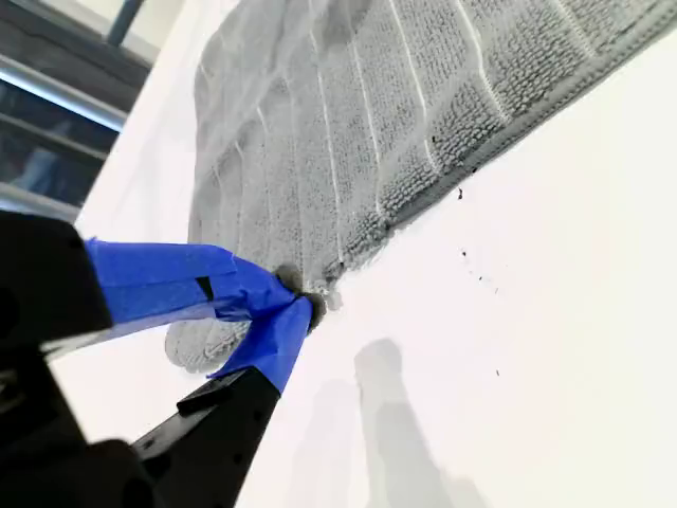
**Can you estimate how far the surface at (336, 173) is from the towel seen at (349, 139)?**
1.6 cm.

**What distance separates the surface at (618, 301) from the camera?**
10.6 cm.

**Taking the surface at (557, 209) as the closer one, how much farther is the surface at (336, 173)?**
8.0 cm.

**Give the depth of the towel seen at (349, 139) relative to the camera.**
20.5 cm.

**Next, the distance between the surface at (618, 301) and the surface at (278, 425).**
12.8 cm.

